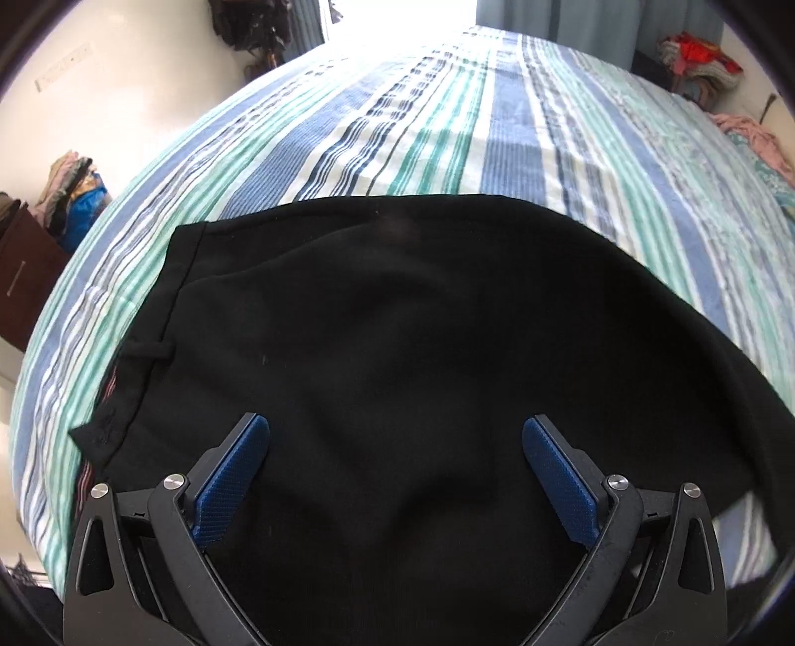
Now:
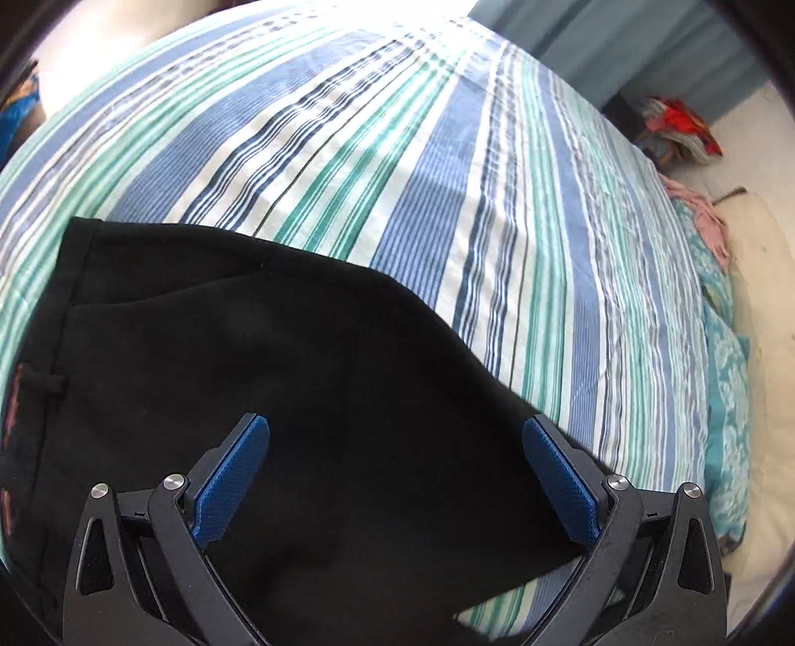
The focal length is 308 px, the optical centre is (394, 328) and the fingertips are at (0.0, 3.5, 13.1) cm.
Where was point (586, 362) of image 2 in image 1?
[705, 276]
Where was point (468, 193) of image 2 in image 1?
[543, 147]
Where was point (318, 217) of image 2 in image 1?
[418, 182]
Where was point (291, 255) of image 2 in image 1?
[402, 204]
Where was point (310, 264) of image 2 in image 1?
[422, 208]
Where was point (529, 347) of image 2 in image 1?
[649, 263]
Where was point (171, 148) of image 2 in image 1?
[263, 166]
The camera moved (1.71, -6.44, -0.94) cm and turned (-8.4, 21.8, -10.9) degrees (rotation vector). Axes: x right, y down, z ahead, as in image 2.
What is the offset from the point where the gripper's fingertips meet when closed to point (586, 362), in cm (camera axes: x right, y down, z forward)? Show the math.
Match in image 1: (705, 276)
Lens distortion: large, but it mostly cancels out here
Corrected for the turn = (705, 276) rotated by (8.4, -21.8, 10.9) degrees = (538, 284)
Shift in y = 284 - 362 = -78 px
Pixels from centre = 284 - 328 = -44 px
Depth = (focal length · move down - pixels from centre · move ahead) / shift = (308 · (-6.44) - (-44) · (-0.94)) / (-78) = (-1983.52 - 41.36) / (-78) = -2024.88 / (-78) = 26.0 cm
Right of the camera ≈ 19.1 cm
Down from the camera ≈ 3.3 cm
From the fingertips = (right, down, depth) - fingertips = (19.1, 3.3, 26.0) - (0.0, 3.5, 13.1) = (19.1, -0.2, 12.9) cm
Between the fingers? no
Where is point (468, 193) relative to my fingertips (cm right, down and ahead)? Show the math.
Match in image 1: (543, 147)
Lens distortion: too large to triangulate
Estimated depth ≈ 26.1 cm
Right of the camera ≈ 7.0 cm
Down from the camera ≈ -12.6 cm
From the fingertips = (right, down, depth) - fingertips = (7.0, -12.6, 26.1) - (0.0, 3.5, 13.1) = (7.0, -16.1, 13.0) cm
Between the fingers? no
